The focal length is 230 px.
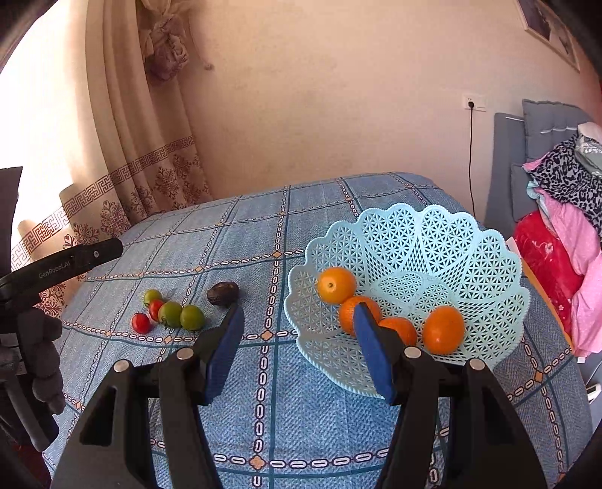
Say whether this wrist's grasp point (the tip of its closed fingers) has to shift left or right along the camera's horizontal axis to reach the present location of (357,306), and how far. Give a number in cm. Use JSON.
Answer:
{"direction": "right", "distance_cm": 2.9}

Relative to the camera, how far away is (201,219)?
48.2 cm

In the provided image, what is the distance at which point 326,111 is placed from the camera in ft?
3.18

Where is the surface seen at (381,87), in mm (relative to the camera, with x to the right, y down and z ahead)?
(401, -782, 869)

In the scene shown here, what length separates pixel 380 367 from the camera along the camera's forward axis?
0.07m

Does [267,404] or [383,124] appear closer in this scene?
[267,404]

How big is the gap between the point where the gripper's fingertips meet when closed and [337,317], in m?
0.09

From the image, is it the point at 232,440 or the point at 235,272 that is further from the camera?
the point at 235,272

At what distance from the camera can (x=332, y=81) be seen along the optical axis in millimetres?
876

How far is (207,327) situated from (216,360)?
0.618 feet

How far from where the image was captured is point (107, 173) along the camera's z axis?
496mm

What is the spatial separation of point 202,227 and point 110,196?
39.6 cm

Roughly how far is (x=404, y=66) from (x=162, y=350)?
1351 millimetres

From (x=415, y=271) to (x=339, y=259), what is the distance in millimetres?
90

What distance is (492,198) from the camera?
42.17 inches

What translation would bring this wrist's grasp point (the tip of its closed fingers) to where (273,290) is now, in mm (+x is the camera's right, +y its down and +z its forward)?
(-31, 13, 145)

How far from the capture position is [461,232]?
21.0 centimetres

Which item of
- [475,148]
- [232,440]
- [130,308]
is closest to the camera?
[232,440]

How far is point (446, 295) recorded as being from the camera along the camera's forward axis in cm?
19.9

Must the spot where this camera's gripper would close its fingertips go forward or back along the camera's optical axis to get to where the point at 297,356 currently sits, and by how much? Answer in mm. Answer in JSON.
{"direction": "forward", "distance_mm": 69}

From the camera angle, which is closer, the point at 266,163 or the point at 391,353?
the point at 391,353

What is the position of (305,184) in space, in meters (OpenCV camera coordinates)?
(0.017, -0.158, 0.552)

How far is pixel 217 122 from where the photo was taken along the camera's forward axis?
1.00m

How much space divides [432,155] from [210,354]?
52.91 inches

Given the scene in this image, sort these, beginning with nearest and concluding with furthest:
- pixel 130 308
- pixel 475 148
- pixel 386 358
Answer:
pixel 386 358
pixel 130 308
pixel 475 148

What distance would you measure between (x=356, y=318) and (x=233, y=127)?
1.17m

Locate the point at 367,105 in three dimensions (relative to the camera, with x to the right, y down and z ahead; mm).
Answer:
(334, -694, 931)
